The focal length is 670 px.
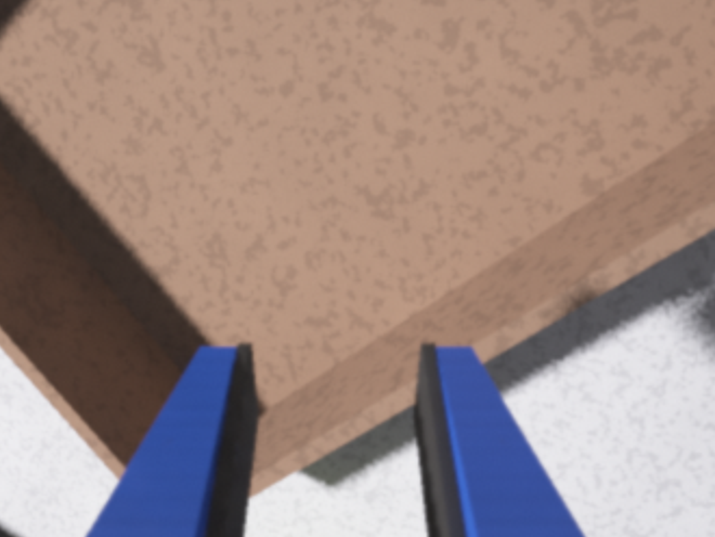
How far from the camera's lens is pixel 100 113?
0.19m

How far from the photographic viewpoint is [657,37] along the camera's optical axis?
15.6 cm

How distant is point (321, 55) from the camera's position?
174 mm

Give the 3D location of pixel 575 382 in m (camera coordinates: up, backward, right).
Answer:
(-0.032, -0.197, 0.062)

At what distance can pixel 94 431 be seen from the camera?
0.18 metres

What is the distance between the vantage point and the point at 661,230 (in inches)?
5.20

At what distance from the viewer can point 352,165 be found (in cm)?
18.3

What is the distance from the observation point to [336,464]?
0.23 m

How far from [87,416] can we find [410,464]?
0.10 metres

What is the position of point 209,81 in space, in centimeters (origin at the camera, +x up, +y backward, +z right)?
(5.2, -18.3, -4.1)

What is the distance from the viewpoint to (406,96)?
0.568ft
